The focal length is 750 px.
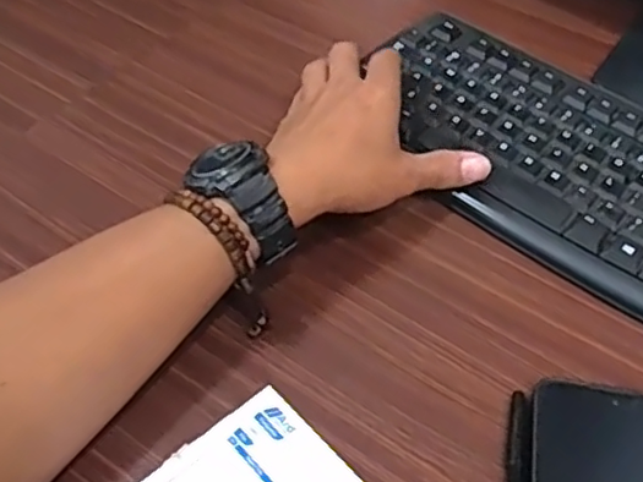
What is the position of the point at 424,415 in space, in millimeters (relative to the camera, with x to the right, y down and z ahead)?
(52, 87, 376)

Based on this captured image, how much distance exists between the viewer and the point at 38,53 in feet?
1.831

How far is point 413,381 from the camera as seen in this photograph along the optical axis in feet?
1.270

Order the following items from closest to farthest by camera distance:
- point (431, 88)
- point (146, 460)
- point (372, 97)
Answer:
point (146, 460)
point (372, 97)
point (431, 88)

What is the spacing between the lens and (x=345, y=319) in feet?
1.354

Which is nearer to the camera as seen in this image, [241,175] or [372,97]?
[241,175]

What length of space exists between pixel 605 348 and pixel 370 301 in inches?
5.12

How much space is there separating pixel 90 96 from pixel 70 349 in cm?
26.4

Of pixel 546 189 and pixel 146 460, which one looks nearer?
pixel 146 460

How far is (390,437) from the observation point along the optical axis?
0.369 metres

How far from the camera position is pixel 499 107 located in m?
0.502

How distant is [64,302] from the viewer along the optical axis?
0.339 metres

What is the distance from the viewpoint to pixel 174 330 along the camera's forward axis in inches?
14.27

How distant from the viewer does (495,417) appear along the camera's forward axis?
373 mm

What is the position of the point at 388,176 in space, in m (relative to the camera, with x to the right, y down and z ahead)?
(0.038, -0.036, 0.416)

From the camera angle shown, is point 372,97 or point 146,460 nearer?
point 146,460

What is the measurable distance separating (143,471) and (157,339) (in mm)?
62

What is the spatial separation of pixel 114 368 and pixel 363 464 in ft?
0.409

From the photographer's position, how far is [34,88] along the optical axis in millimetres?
536

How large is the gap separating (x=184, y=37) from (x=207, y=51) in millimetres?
23

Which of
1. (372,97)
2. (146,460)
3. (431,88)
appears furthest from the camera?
(431,88)

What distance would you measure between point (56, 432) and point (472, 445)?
0.192 m

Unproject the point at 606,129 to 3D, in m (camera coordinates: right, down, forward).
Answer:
(0.190, -0.075, 0.489)
